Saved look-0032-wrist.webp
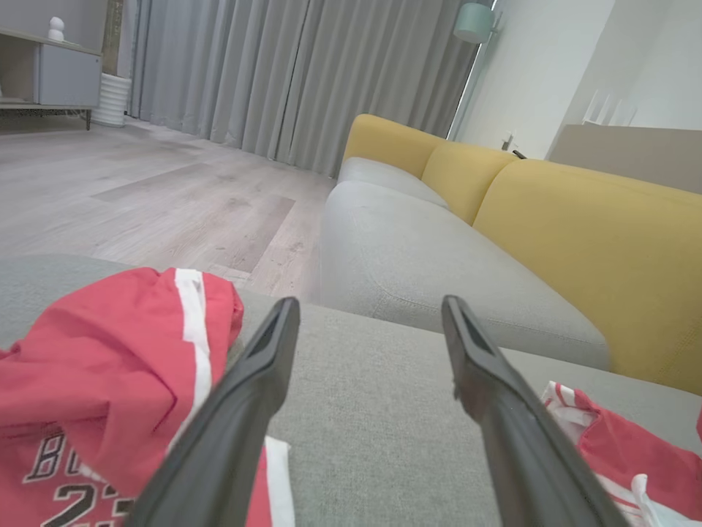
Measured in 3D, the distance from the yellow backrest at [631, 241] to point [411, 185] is 1.4 meters.
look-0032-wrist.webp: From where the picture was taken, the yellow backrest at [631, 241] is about 0.8 meters away.
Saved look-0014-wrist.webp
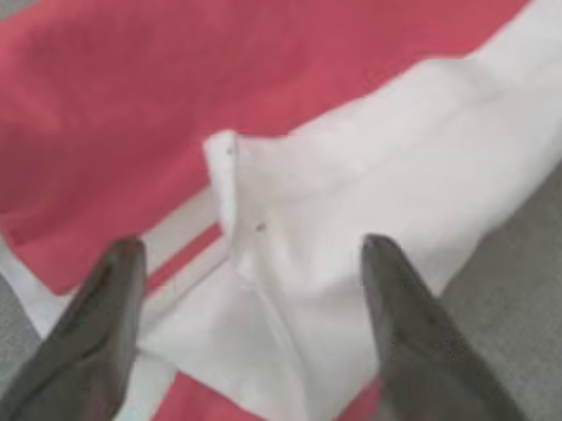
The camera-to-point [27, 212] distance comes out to 0.1 meters.
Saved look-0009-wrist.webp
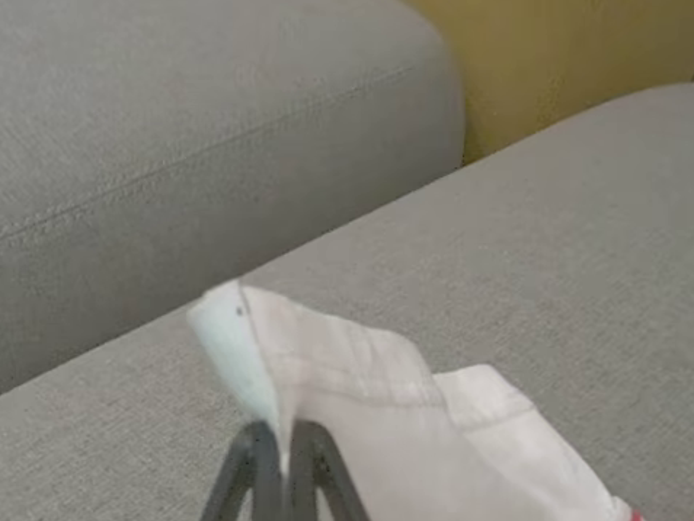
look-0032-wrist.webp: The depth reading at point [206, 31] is 3.2 meters.
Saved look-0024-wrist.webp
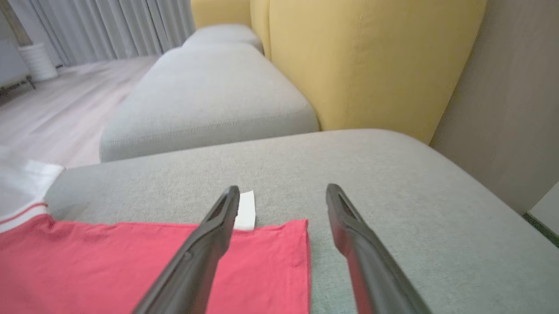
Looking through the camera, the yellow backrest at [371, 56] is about 0.4 meters away.
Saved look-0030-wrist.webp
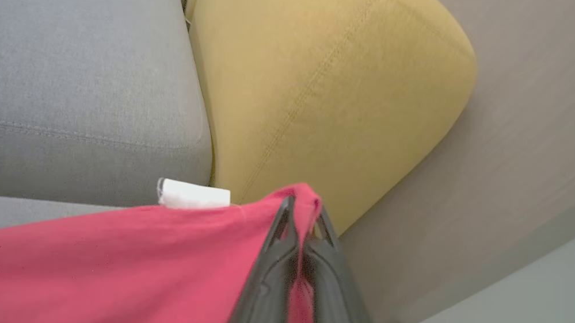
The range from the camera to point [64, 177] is 0.4 meters.
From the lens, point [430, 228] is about 0.5 meters away.
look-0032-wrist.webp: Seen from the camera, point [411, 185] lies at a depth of 2.1 meters.
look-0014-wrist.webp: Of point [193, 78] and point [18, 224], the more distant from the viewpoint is point [193, 78].
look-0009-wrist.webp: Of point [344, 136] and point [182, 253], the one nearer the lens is point [182, 253].
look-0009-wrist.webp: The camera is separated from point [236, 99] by 0.5 meters.
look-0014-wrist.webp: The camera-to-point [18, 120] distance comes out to 0.1 meters.
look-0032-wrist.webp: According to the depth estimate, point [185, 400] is 0.2 meters from the camera.
